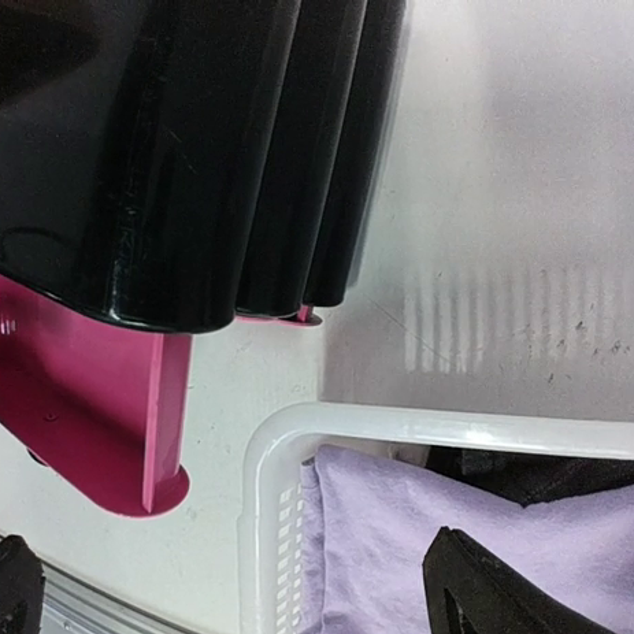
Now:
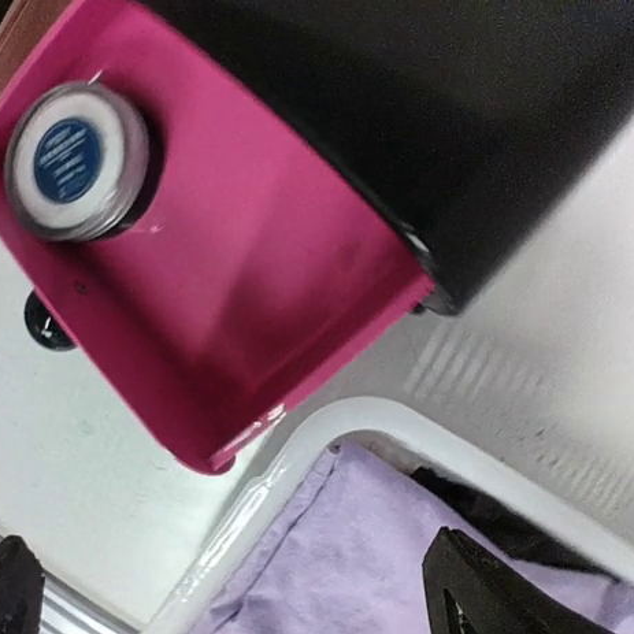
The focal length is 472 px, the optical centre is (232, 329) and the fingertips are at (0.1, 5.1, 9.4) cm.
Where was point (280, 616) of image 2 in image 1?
[361, 626]
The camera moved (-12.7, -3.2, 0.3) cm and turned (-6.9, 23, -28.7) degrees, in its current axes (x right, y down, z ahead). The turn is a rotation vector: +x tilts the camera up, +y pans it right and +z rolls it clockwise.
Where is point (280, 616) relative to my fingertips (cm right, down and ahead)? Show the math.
Same point in image 1: (361, 626)
Lens distortion: large, but it mostly cancels out here
Without the rotation = (361, 626) rotated by (6.9, -23, 28.7) degrees = (34, 539)
Parallax in x = 34 - 280 = -246 px
Pixels from centre = 34 - 232 = -198 px
Depth = (focal length * move right - pixels from centre * move ahead) / parallax = (472 * (-12.7) - (-198) * 0.3) / (-246) = (-5994.4 - (-59.4)) / (-246) = -5935 / (-246) = 24.1 cm
Right of the camera ≈ 2.8 cm
Down from the camera ≈ 16.8 cm
Offset = (right, down, depth) - fingertips = (2.8, 16.8, 24.1) - (0.1, 5.1, 9.4) = (2.7, 11.7, 14.7) cm
Would the fingertips close on that exact spot? no
